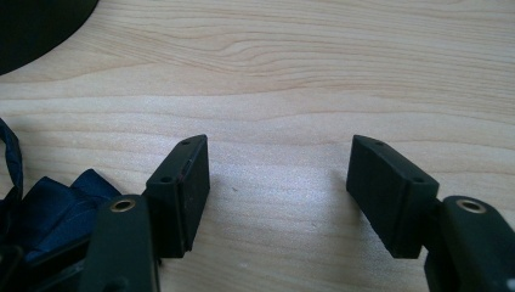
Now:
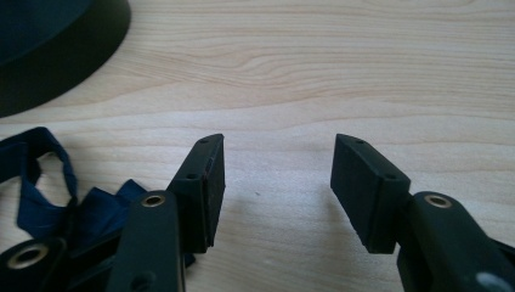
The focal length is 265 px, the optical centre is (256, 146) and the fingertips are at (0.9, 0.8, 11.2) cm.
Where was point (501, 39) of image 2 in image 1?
[488, 40]
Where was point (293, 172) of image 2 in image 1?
[274, 167]
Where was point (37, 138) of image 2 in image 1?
out of view
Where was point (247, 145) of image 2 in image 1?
[225, 136]
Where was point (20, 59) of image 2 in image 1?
out of view
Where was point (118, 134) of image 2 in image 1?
[79, 117]
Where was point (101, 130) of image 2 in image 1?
[59, 112]
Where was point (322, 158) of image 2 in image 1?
[306, 153]
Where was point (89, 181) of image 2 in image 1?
[40, 170]
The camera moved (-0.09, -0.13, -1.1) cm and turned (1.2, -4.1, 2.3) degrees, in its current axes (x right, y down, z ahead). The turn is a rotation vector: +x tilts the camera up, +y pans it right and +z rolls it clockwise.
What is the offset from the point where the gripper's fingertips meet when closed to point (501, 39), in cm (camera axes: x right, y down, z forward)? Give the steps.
In image 1: (488, 40)
Lens distortion: small
Without the rotation = (488, 40) rotated by (-1.2, 4.1, -2.3) degrees = (517, 29)
Disparity in x = 517 − 501 = 16 px
Pixels from centre = 517 − 256 = 261 px
Depth = (focal length × move right − pixels from centre × move ahead) / disparity = (265 × (-0.09) − 261 × (-1.1)) / 16 = (-23.85 − (-287.1)) / 16 = 263.25 / 16 = 16.5 cm
Right of the camera ≈ 15.4 cm
Down from the camera ≈ -6.7 cm
From the fingertips = (right, down, depth) − fingertips = (15.4, -6.7, 16.5) − (0.9, 0.8, 11.2) = (14.5, -7.5, 5.3) cm
If I closed now, would that point be between the fingertips? no
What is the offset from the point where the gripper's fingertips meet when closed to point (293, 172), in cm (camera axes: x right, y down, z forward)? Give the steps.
In image 1: (274, 167)
Lens distortion: small
Without the rotation = (274, 167) rotated by (-1.2, 4.1, -2.3) degrees = (294, 172)
Disparity in x = 294 − 293 = 1 px, too small to triangulate
Estimated depth ≈ 12.2 cm
Right of the camera = (x − centre x) × depth / focal length = (293 − 256) × 12.2 / 265 = 1.7 cm
Down from the camera = (y − centre y) × depth / focal length = (172 − 146) × 12.2 / 265 = 1.2 cm
From the fingertips = (right, down, depth) − fingertips = (1.7, 1.2, 12.2) − (0.9, 0.8, 11.2) = (0.8, 0.4, 1.0) cm
If I closed now, would that point be between the fingertips? maybe
